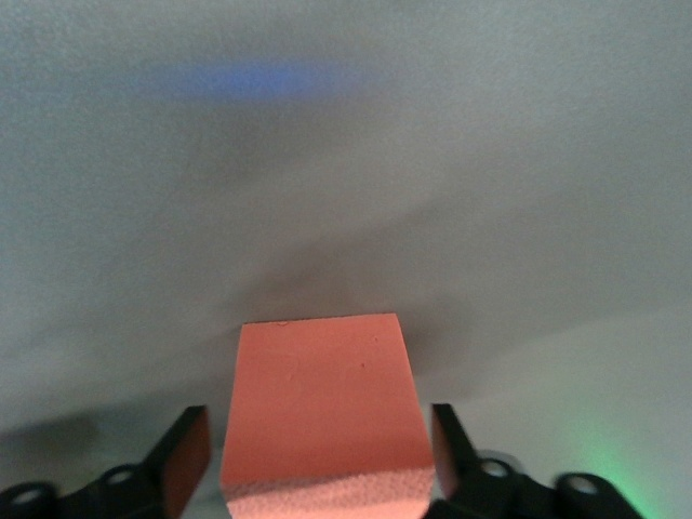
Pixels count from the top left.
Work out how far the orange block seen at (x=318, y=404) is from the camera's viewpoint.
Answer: 12.8 centimetres or so.
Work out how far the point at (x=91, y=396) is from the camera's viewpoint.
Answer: 17.8 centimetres or so.
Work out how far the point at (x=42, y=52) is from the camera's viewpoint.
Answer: 10.2 centimetres or so.
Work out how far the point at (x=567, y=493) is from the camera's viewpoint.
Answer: 9.6 centimetres or so.
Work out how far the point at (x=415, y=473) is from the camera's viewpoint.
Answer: 11.3 centimetres or so.
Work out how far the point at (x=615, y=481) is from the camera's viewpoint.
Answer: 26.1 centimetres or so.
